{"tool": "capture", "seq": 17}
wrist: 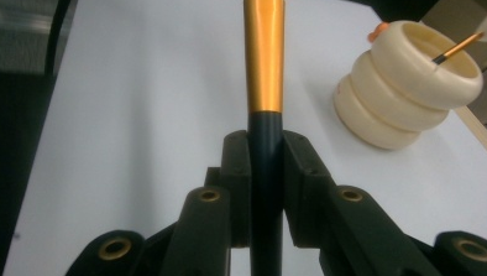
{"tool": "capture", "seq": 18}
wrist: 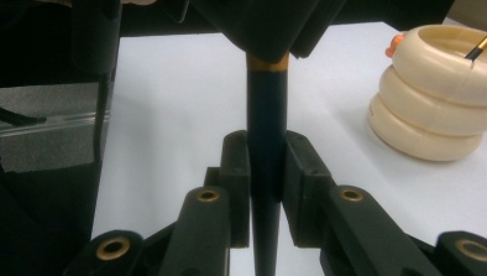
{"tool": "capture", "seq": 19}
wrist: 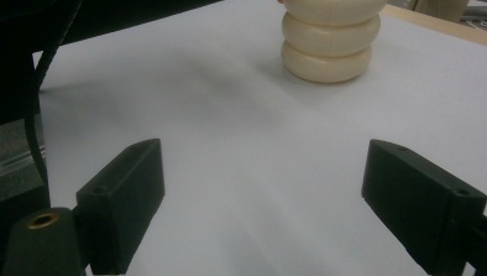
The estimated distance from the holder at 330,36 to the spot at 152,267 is 24.7 centimetres.
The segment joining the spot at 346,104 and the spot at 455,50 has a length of 18.6 centimetres.
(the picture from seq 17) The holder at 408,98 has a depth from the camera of 23.8 centimetres.
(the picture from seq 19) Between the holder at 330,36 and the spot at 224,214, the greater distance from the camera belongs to the holder at 330,36.
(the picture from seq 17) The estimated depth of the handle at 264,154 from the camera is 9.4 centimetres.
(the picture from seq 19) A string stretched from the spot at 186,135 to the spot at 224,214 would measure 9.4 centimetres.
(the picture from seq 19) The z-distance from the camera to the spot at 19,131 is 129.9 centimetres.
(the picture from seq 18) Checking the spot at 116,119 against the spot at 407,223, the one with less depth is the spot at 407,223.
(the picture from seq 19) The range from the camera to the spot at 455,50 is 33.7 centimetres.
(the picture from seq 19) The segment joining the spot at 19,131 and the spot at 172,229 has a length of 153.7 centimetres.
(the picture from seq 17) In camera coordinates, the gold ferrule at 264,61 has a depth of 9.1 centimetres.
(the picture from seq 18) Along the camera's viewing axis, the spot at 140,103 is 30.4 centimetres out.
